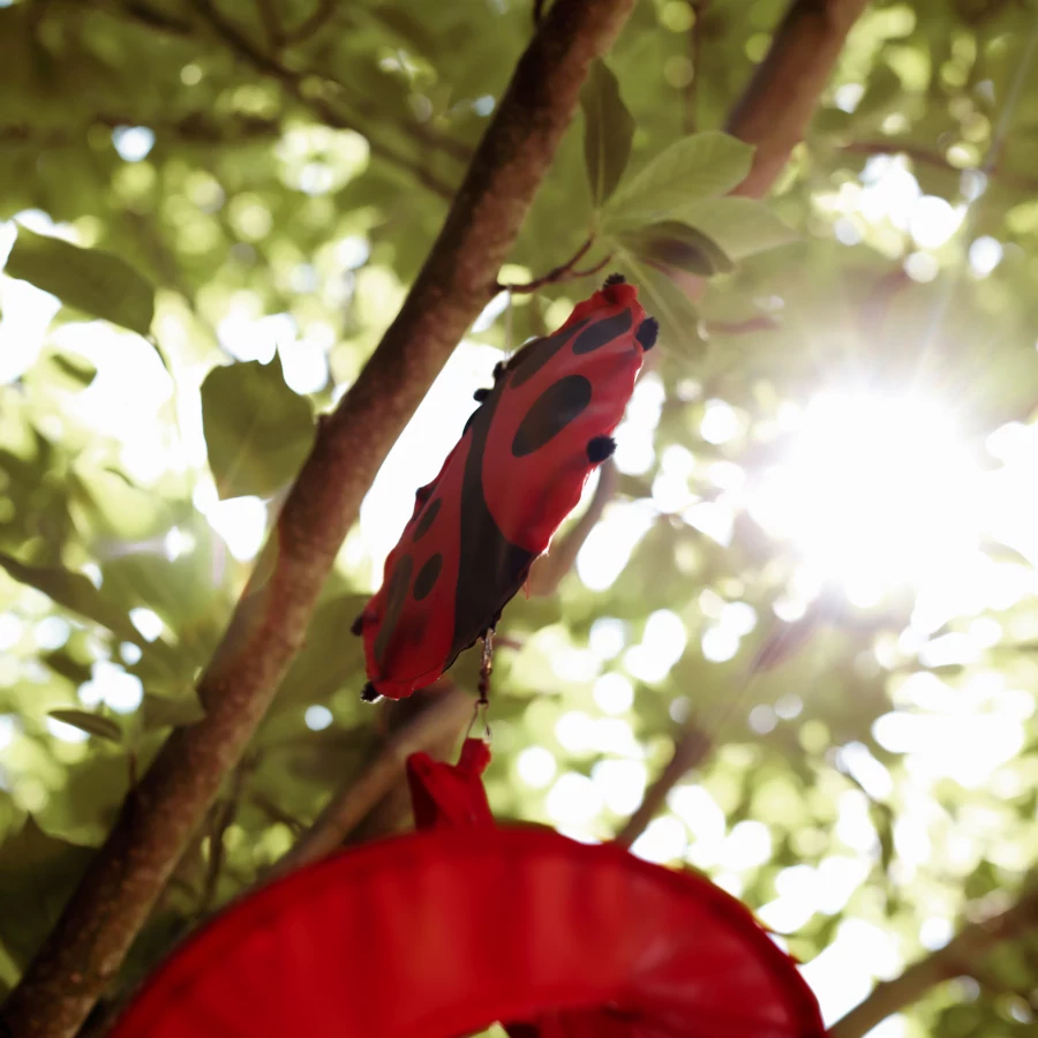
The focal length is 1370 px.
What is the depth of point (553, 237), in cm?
107.5
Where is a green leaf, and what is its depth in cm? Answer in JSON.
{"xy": [604, 132], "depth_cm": 78.4}
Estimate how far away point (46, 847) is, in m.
0.889
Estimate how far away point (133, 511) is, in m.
0.818
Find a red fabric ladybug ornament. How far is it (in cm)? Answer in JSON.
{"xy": [502, 489], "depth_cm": 65.1}
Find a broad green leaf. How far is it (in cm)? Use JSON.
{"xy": [683, 177], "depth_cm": 78.0}
